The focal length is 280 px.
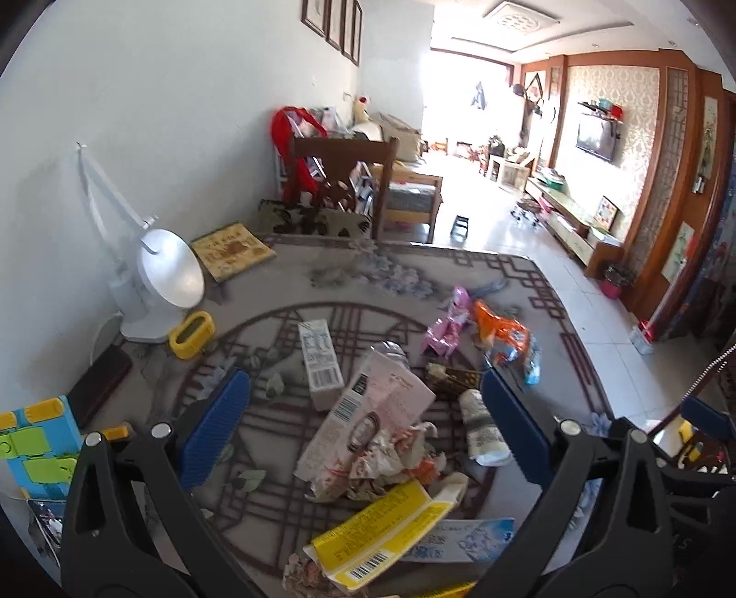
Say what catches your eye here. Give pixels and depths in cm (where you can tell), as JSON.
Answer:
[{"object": "white desk lamp", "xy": [161, 281], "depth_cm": 37.9}, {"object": "small white milk carton", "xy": [320, 364], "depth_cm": 32.6}, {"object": "yellow tape dispenser", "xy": [192, 327], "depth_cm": 38.9}, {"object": "barcode", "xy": [368, 566]}, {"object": "tall pink carton", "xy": [368, 414], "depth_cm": 24.9}]

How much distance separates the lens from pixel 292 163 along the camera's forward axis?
1.007 metres

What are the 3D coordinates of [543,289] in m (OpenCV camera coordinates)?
(0.408, 0.001, 0.558)

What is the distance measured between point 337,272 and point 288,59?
1.107 meters

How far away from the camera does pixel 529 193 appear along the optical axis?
3303 millimetres

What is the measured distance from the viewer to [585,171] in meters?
2.402

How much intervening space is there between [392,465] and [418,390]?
0.306 feet

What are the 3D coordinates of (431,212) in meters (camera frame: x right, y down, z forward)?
(0.513, -0.602, 2.135)

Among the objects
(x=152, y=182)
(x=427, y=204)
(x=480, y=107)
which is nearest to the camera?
(x=152, y=182)

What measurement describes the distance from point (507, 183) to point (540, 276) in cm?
432.9

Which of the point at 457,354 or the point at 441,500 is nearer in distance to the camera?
the point at 441,500

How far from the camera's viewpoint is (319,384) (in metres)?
0.304

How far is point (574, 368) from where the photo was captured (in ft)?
1.243

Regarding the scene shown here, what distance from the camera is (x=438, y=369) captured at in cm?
35.5

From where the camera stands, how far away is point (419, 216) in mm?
2169

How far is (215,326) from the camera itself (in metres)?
0.432

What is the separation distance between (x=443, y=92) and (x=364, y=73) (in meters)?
1.776
